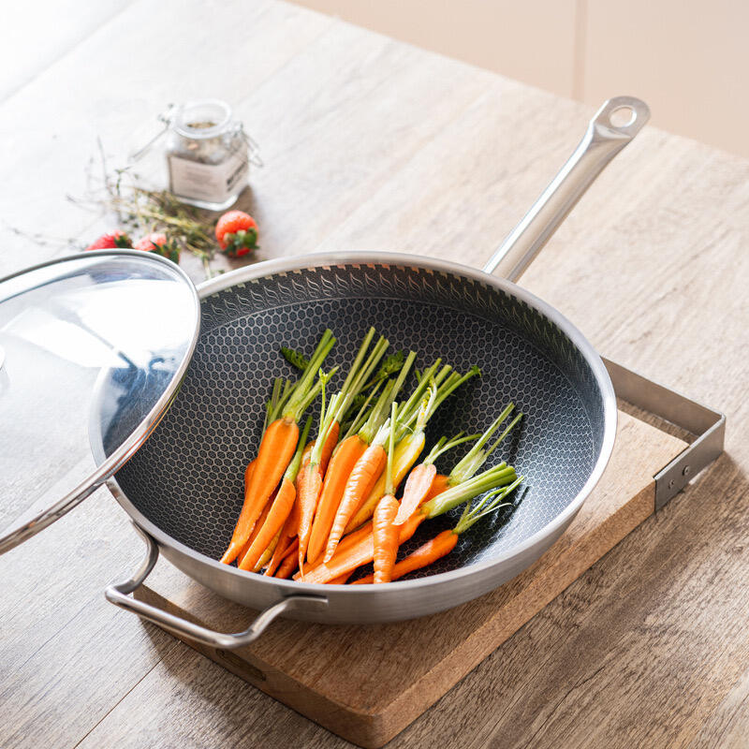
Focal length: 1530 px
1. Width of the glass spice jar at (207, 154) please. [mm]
Probably around 68 mm.
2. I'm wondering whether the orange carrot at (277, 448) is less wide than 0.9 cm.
no
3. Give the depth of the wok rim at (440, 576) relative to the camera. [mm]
Around 809 mm.
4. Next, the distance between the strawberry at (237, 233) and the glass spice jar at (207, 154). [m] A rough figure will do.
About 0.07 m.
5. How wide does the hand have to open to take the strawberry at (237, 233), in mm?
Probably around 30 mm.
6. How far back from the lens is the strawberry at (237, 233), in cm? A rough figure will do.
Approximately 113 cm.
